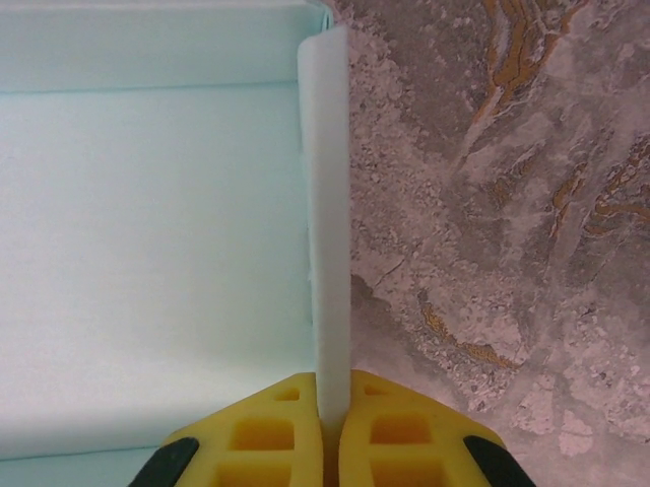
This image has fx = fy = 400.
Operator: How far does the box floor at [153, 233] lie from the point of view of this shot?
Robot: 9.9 cm, roughly.
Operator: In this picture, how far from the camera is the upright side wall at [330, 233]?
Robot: It's roughly 6.1 cm from the lens.
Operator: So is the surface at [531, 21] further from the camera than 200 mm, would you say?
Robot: No
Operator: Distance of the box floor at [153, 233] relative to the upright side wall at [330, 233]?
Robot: About 5.8 cm.
